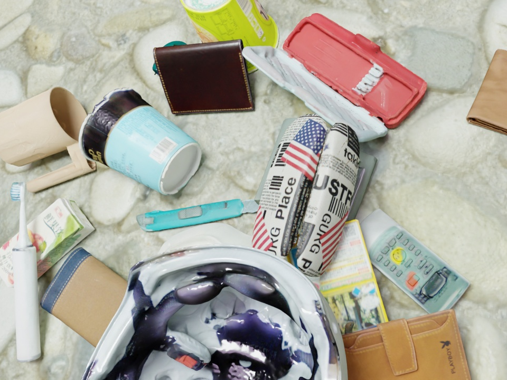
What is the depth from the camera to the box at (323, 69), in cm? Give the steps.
Opposite edges: (243, 51), (425, 90)
Real size across the line of sight ≈ 23.5 cm
Size in the image = √((425 − 243)² + (90 − 51)²) = 186 px
Focal length ≈ 480 px
Distance from the camera = focal length × real size ÷ size in the image = 480 × 23.5 ÷ 186 = 60.6 cm
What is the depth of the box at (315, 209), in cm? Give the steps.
Opposite edges: (320, 123), (312, 276)
Real size across the line of sight ≈ 16.0 cm
Size in the image = √((320 − 312)² + (276 − 123)²) = 153 px
Distance from the camera = focal length × real size ÷ size in the image = 480 × 16.0 ÷ 153 = 50.2 cm
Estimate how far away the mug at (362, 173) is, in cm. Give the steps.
Opposite edges: (270, 157), (366, 193)
Real size across the line of sight ≈ 12.1 cm
Size in the image = √((366 − 270)² + (193 − 157)²) = 103 px
Distance from the camera = focal length × real size ÷ size in the image = 480 × 12.1 ÷ 103 = 56.4 cm
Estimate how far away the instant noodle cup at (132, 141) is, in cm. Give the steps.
Opposite edges: (93, 109), (185, 185)
Real size across the line of sight ≈ 15.4 cm
Size in the image = √((185 − 93)² + (185 − 109)²) = 119 px
Distance from the camera = focal length × real size ÷ size in the image = 480 × 15.4 ÷ 119 = 62.1 cm
